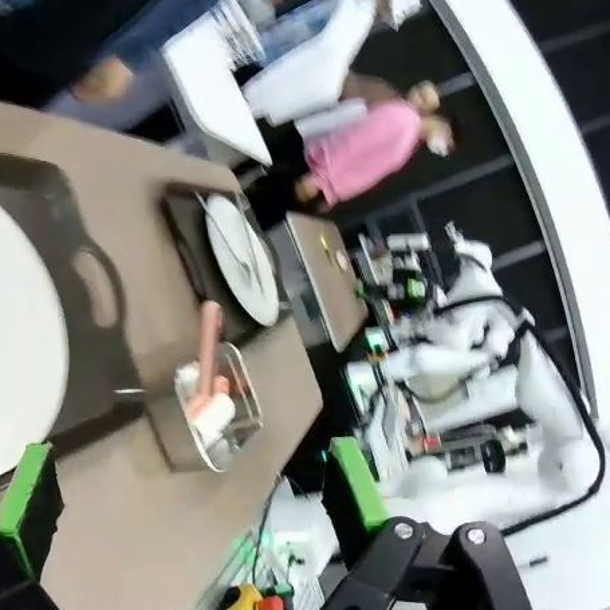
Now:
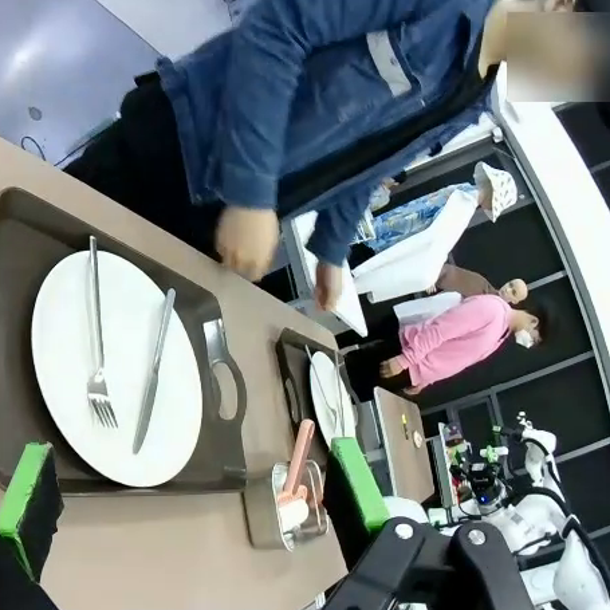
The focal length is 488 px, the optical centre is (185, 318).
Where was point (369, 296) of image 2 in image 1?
[268, 120]
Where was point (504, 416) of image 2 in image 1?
[427, 223]
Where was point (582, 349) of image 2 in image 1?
[499, 151]
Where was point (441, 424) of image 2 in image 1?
[362, 236]
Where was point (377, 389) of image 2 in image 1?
[289, 214]
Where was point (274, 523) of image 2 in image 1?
[191, 442]
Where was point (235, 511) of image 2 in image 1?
[142, 436]
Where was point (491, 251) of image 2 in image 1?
[393, 55]
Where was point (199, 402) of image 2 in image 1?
[59, 319]
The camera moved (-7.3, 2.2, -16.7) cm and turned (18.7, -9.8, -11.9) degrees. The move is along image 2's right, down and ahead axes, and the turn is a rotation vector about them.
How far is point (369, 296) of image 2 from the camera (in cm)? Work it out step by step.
In image 1: (268, 120)
Lens distortion: too large to triangulate
Depth by eye: about 199.2 cm
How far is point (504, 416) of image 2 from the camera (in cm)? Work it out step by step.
In image 1: (427, 223)
Lens distortion: too large to triangulate
Depth by eye: about 352.7 cm
